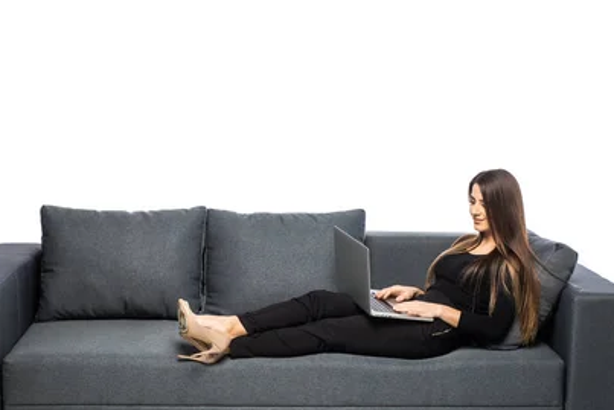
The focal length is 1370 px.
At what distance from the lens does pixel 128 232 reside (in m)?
5.43

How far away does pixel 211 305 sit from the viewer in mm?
5461

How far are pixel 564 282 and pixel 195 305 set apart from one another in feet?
4.83

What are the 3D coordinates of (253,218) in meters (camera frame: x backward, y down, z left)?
(-5.54, 0.06, 0.22)

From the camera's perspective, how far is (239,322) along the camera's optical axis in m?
4.86

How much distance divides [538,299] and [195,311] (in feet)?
4.59

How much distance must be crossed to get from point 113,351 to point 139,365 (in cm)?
12

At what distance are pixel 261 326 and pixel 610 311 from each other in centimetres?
122

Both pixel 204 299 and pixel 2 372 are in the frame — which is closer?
pixel 2 372

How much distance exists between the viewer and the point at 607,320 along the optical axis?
4731 mm

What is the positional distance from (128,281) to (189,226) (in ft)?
1.12

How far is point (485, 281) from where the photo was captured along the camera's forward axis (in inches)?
194

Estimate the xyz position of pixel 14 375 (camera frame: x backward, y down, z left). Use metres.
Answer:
(-4.66, 0.58, 1.00)

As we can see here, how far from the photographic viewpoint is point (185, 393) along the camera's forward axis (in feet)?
15.4

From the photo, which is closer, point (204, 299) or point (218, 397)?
point (218, 397)

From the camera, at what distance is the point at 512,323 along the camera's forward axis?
4882mm

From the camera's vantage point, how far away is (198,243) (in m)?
5.51

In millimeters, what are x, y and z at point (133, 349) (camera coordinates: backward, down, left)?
(-4767, 504, 605)

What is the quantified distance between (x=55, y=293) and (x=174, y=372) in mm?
851

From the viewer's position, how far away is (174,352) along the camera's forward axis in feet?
15.6
